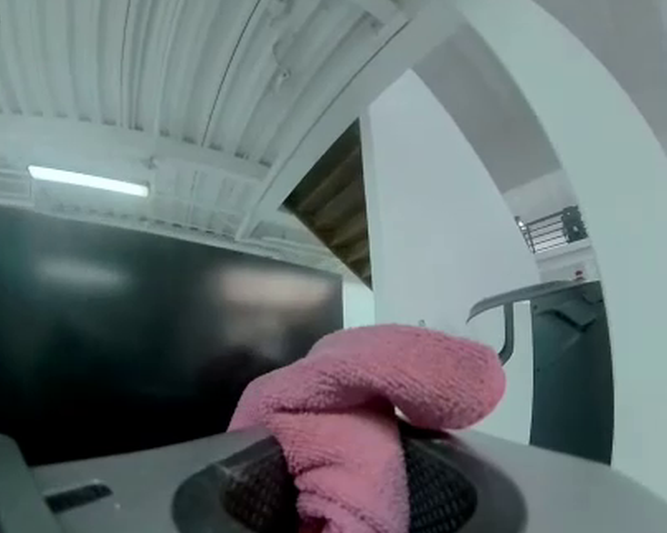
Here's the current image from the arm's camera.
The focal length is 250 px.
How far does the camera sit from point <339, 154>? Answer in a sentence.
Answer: The z-distance from the camera to point <339, 154> is 2.053m.
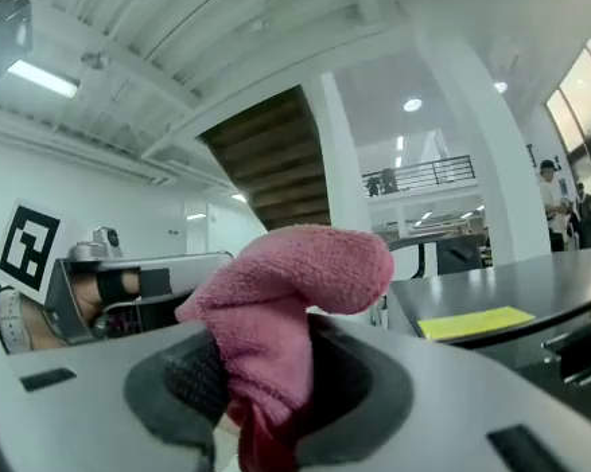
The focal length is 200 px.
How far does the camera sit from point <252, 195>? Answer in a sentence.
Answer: The z-distance from the camera to point <252, 195> is 2.762m.
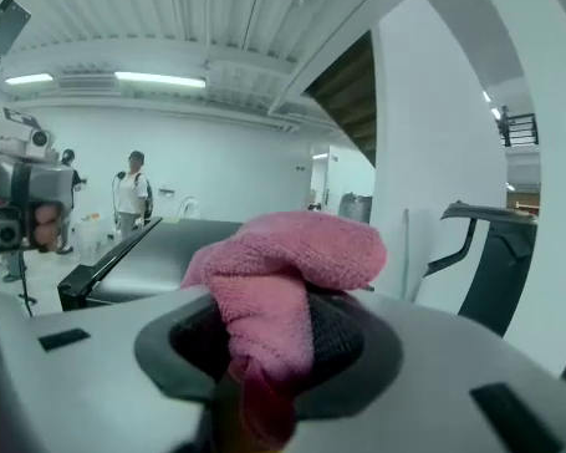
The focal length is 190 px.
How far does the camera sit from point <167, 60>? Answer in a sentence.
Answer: The z-distance from the camera to point <167, 60> is 1.432m.
